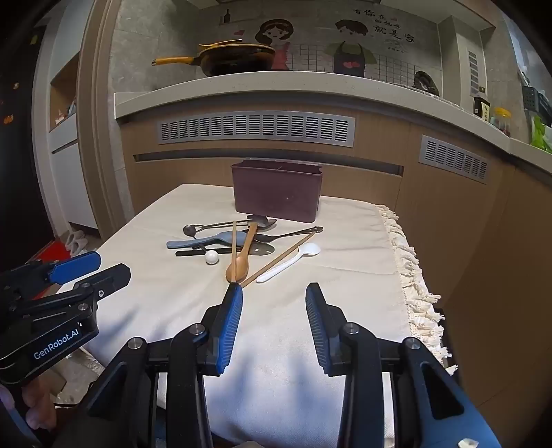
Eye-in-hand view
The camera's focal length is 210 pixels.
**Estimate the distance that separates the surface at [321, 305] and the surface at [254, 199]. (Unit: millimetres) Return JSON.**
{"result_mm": 357}

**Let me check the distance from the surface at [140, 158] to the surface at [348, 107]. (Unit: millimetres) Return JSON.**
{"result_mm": 680}

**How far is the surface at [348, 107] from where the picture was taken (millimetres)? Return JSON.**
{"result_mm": 427}

